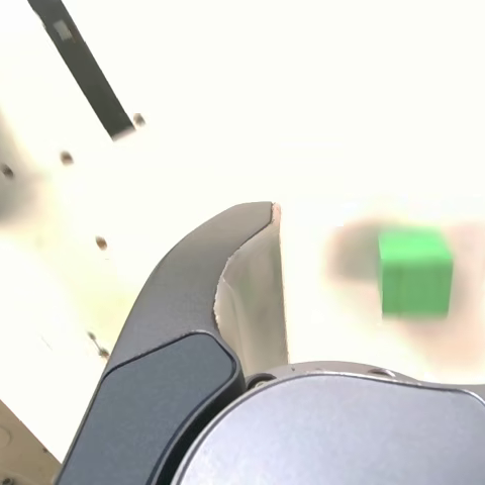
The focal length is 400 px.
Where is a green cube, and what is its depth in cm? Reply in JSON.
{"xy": [416, 271], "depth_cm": 23.5}
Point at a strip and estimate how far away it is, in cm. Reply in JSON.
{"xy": [82, 66], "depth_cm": 24.5}
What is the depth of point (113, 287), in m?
0.323
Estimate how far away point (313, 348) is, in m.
0.321
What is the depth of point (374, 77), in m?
0.224
